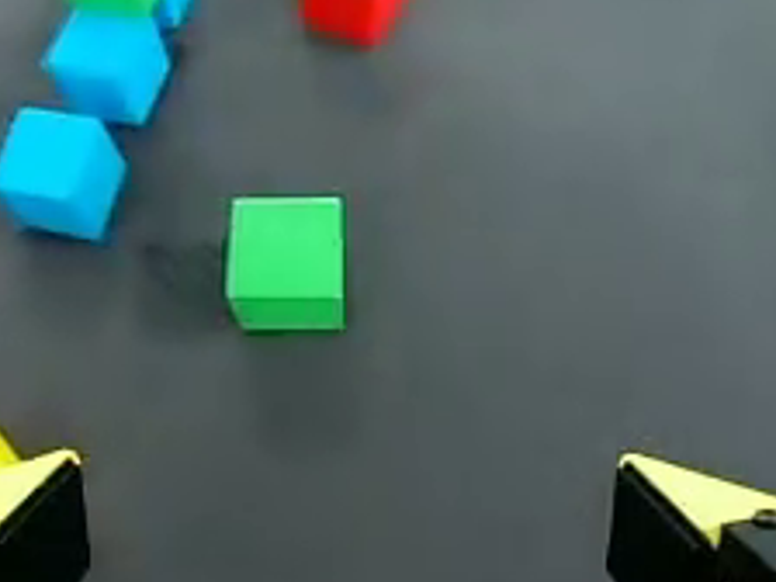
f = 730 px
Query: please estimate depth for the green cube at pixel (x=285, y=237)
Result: 201 mm
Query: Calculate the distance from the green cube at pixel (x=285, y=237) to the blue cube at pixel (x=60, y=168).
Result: 75 mm
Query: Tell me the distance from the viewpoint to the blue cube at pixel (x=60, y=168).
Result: 212 mm
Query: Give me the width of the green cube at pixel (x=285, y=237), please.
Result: 32 mm
